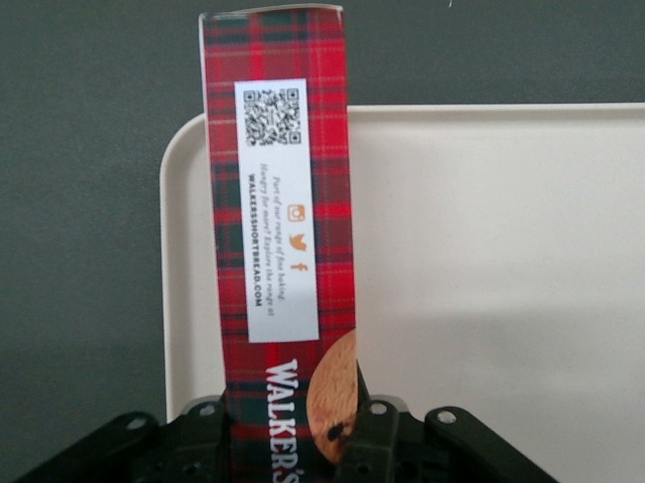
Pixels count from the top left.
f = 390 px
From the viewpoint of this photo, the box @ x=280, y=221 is 4.1 in away.
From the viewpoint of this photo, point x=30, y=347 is 7.6 in away.
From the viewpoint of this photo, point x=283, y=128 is 4.0 in away.
